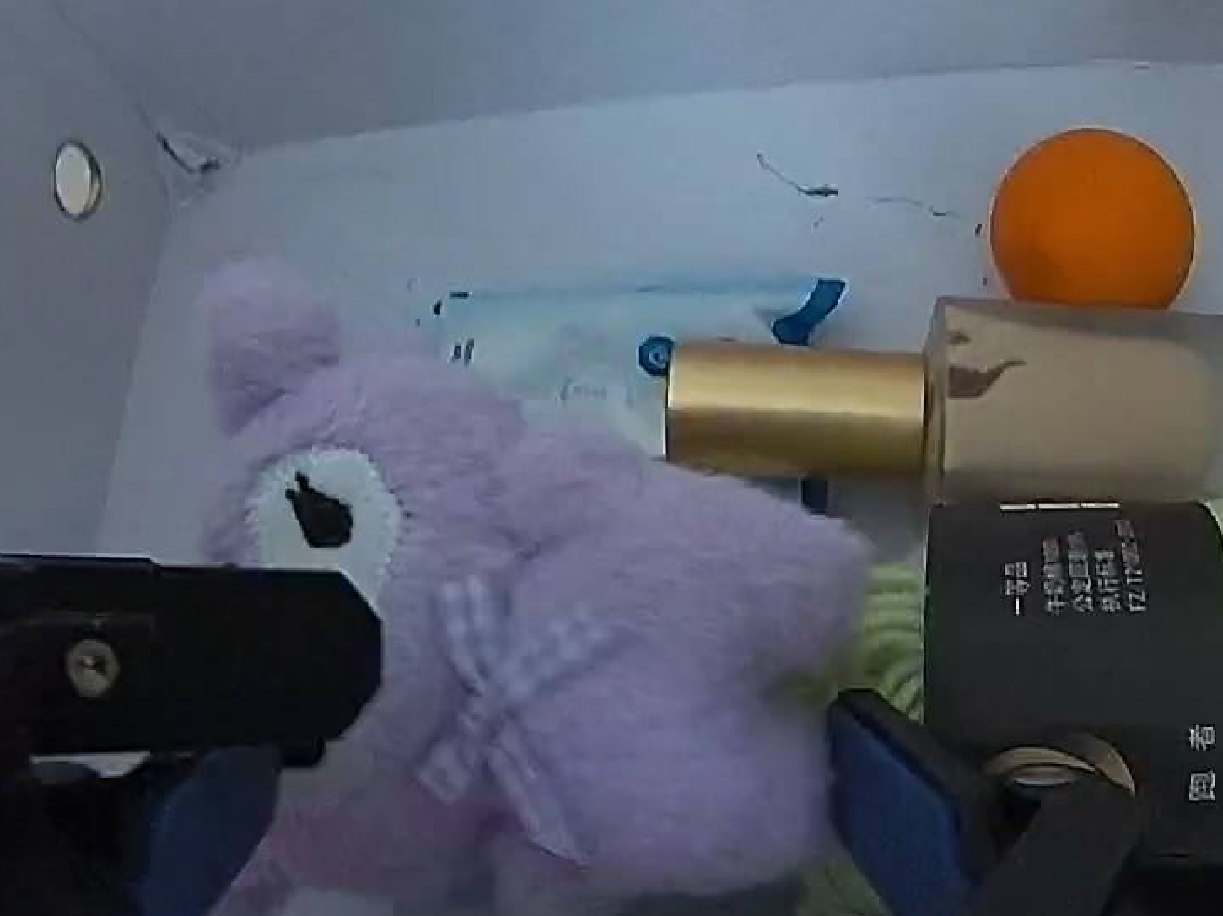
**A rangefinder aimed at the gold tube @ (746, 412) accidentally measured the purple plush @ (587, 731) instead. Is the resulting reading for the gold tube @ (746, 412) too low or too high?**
too low

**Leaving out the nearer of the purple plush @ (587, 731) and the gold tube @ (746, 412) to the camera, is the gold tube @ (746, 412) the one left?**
yes

